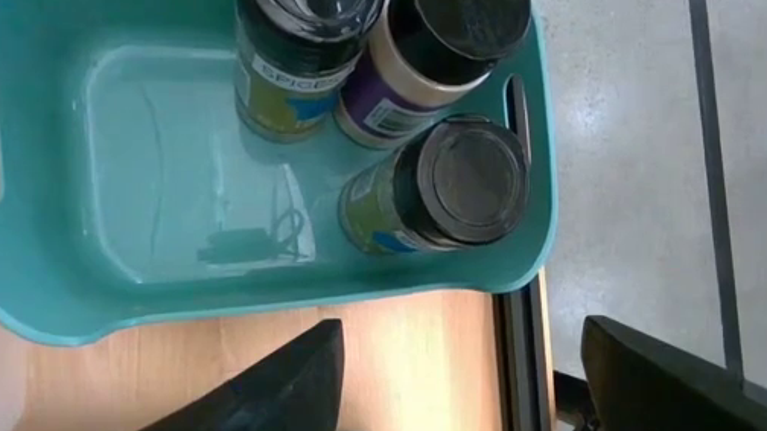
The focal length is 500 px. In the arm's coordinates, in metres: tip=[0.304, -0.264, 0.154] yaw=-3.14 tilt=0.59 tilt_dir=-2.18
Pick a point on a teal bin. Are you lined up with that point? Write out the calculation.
Teal bin: pixel (93, 317)
Spot straight below the gripper: (321, 329)
Offset right in the picture ~ -0.091 m
Offset up in the picture ~ 0.005 m
Picture right, in the arm's axes = (cos(yaw), sin(yaw)) = (cos(-3.14), sin(-3.14)) = (-1.000, -0.002)
Picture up, in the arm's axes = (-sin(yaw), cos(yaw)) = (0.002, -1.000)
Move = offset right * picture right + offset up * picture up = -0.091 * (-1.000, -0.002) + 0.005 * (0.002, -1.000) = (0.091, -0.005) m
Target = tip + move = (0.304, -0.264) + (0.091, -0.005) = (0.395, -0.269) m
Distance to move = sqrt(0.091**2 + (-0.005)**2) = 0.091 m
Lined up (within 0.02 m)? 0.091 >= 0.02, so no
